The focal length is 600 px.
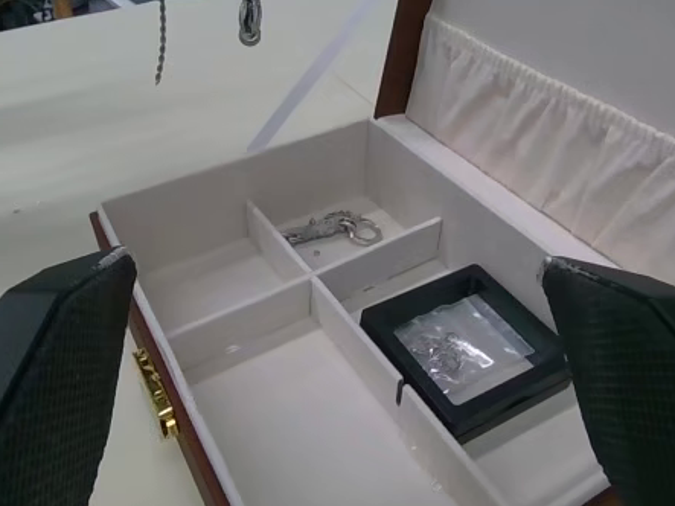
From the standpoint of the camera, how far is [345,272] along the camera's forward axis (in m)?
0.29

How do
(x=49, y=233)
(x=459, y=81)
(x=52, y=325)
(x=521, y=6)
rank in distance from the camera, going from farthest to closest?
(x=49, y=233) → (x=459, y=81) → (x=521, y=6) → (x=52, y=325)

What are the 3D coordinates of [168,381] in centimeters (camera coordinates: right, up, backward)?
(-6.1, -4.6, -21.1)

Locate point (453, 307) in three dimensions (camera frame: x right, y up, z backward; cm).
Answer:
(5.4, -2.5, -28.6)

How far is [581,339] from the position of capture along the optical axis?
3.70 inches

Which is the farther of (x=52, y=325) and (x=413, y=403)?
(x=413, y=403)

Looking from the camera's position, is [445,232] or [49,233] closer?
[445,232]

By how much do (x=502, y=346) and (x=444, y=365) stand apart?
1.10 inches

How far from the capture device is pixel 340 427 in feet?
0.82

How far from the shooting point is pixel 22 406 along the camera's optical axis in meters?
0.06

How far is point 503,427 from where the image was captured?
25.1 cm

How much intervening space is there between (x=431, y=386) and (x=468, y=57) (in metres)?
0.16

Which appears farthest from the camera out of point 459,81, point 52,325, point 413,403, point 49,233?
point 49,233

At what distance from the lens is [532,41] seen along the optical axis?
272mm

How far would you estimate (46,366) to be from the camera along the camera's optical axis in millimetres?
65

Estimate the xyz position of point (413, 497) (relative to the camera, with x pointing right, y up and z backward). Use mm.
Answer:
(28, -92, -229)

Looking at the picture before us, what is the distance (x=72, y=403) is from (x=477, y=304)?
0.774 ft

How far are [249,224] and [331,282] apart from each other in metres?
0.07

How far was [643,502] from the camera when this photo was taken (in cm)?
8.1

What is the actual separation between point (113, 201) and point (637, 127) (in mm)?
234

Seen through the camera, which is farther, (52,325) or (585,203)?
(585,203)

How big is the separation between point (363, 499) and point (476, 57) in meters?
0.21

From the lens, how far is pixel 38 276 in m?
0.08
